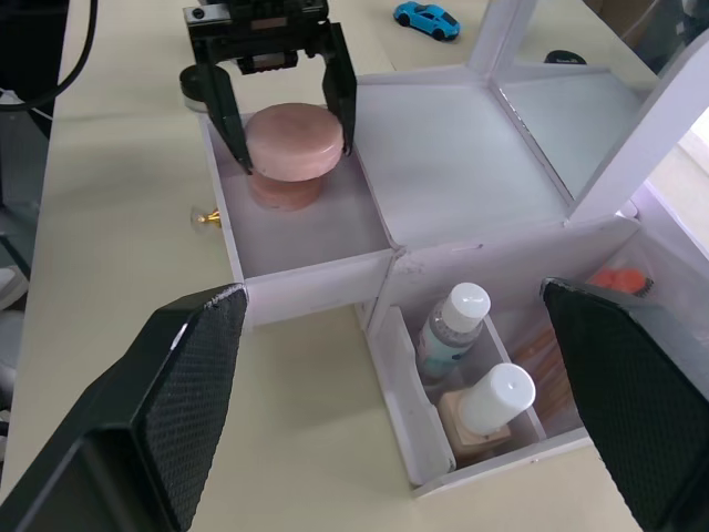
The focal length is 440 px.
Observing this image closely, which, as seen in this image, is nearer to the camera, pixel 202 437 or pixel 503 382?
pixel 202 437

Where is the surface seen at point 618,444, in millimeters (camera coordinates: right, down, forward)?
(46, 32, 74)

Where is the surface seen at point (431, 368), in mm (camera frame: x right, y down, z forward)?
(51, 69, 280)

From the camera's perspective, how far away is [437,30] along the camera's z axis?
0.614 metres

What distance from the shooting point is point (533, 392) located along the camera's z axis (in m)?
0.203

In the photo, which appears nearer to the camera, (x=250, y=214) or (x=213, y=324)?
(x=213, y=324)

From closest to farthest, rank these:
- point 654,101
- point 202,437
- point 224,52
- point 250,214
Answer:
point 202,437 < point 654,101 < point 224,52 < point 250,214

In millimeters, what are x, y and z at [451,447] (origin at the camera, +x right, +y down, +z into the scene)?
(56, 104, 242)

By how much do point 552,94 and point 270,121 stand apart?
233 millimetres

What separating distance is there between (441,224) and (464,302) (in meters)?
0.049

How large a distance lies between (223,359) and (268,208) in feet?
0.725

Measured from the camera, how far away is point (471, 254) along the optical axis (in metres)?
0.261

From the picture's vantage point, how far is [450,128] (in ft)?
1.045

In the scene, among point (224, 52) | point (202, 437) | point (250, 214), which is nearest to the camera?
point (202, 437)

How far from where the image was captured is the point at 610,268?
1.008 ft

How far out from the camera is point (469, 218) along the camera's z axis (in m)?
0.265

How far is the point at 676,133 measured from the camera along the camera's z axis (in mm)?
215

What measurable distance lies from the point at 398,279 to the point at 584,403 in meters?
0.183

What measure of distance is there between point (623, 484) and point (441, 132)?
10.79 inches

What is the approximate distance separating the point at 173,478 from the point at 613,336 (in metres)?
0.076

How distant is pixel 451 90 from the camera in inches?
13.69

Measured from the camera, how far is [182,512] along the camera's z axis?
6.6cm

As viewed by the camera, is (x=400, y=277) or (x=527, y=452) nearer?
(x=527, y=452)
